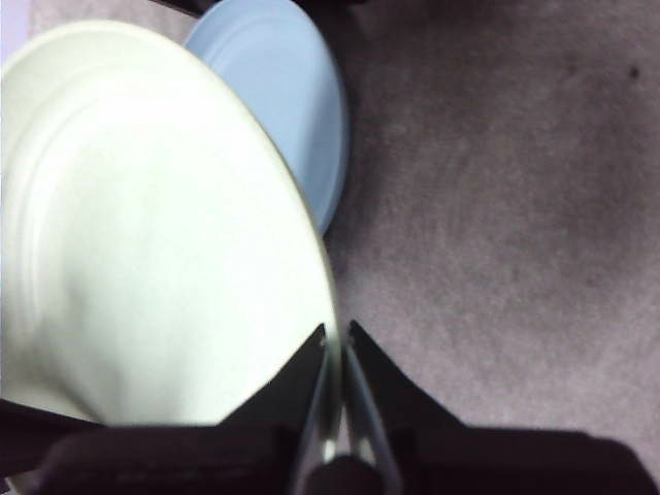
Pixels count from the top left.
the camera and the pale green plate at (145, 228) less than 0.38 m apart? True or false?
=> true
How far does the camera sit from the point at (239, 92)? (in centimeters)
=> Estimated at 33.2 cm.
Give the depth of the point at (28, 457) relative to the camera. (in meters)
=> Roughly 0.187 m from the viewpoint.
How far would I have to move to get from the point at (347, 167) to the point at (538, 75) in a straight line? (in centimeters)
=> I'd say 11.9 cm.
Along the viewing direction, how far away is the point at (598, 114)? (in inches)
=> Roughly 7.8 in.
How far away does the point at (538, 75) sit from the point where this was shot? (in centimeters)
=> 21.4 cm.
